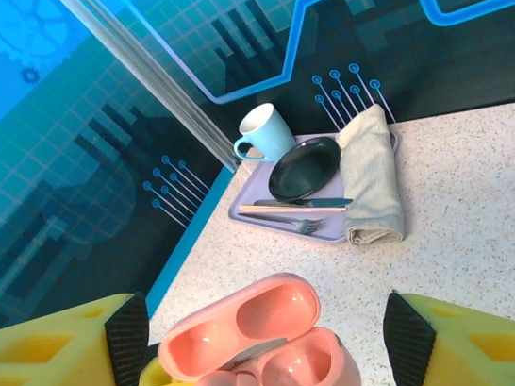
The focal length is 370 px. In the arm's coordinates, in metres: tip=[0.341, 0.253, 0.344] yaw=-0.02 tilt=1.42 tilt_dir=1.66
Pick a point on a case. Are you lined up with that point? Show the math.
Case: at (258, 337)
Where the gripper would land if lowered vertically: (338, 371)
Offset right in the picture ≈ -0.022 m
Offset up in the picture ≈ 0.014 m
Picture right, in the arm's axes = (cos(yaw), sin(yaw)) = (cos(-0.02), sin(-0.02)) = (1.000, -0.020)
Picture up, in the arm's axes = (-sin(yaw), cos(yaw)) = (0.020, 1.000)
Move = offset right × picture right + offset up × picture up = -0.022 × (1.000, -0.020) + 0.014 × (0.020, 1.000) = (-0.022, 0.014) m
New position = tip + move = (0.341, 0.253) + (-0.022, 0.014) = (0.319, 0.267) m
Length of the move = √((-0.022)² + 0.014²) = 0.026 m
Lined up (within 0.02 m)? 0.026 ≥ 0.02, so no
